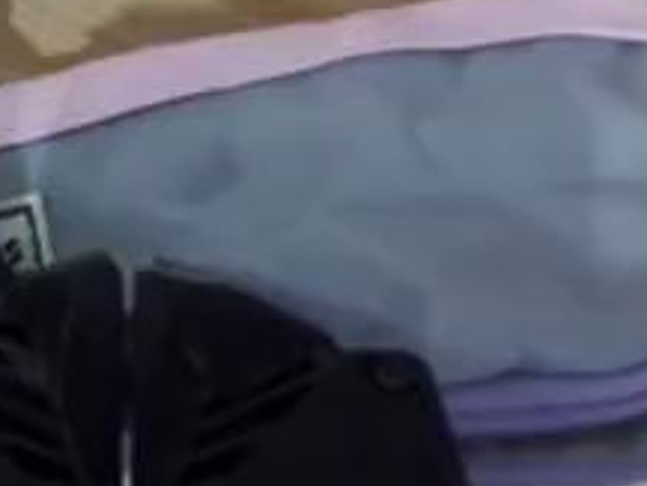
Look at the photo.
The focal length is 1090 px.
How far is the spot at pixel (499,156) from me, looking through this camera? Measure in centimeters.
22 cm

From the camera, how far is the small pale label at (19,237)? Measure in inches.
9 in

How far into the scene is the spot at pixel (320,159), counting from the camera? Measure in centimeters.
23 cm

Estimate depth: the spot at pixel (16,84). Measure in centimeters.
25 cm

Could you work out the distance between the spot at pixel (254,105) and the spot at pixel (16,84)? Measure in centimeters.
6 cm

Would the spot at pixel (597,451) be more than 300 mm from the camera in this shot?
no

